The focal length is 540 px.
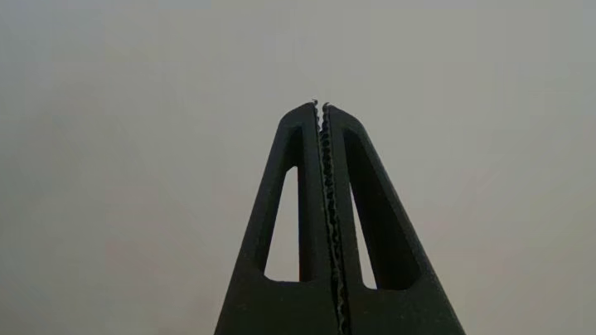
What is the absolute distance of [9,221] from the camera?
53.2 centimetres

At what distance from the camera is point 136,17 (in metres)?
0.338

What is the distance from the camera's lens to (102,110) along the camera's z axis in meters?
0.401

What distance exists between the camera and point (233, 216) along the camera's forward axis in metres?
0.471

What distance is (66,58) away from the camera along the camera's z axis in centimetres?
37.0

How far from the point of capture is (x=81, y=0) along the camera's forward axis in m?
0.335
